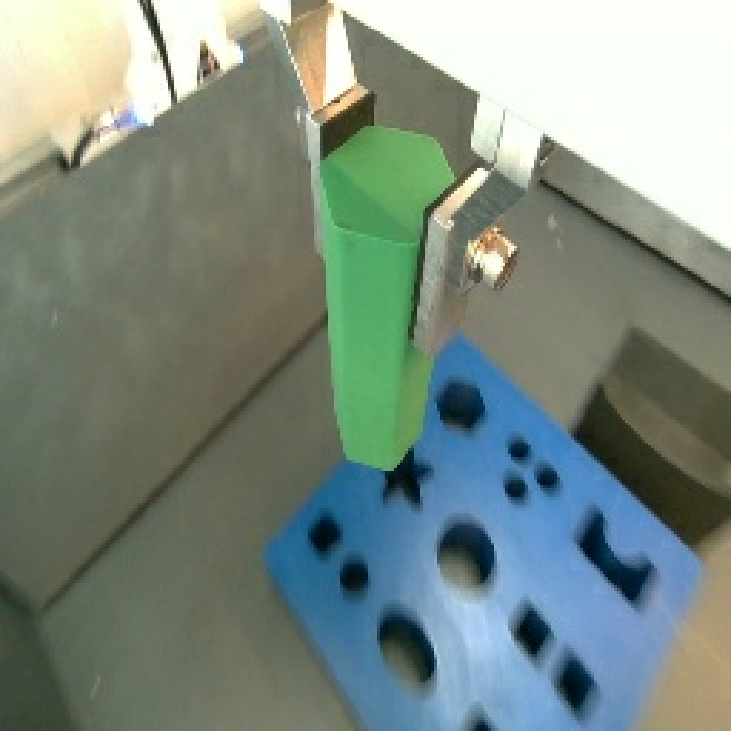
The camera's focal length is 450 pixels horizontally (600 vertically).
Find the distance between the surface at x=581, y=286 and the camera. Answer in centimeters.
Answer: Approximately 49.3 centimeters.
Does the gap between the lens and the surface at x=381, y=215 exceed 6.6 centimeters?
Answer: yes
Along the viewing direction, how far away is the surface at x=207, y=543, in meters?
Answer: Around 0.382 meters.
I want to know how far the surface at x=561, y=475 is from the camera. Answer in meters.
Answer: Close to 0.344 meters.
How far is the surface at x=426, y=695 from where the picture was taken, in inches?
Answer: It's roughly 11.1 inches from the lens.
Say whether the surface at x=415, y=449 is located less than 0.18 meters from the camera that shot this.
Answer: no
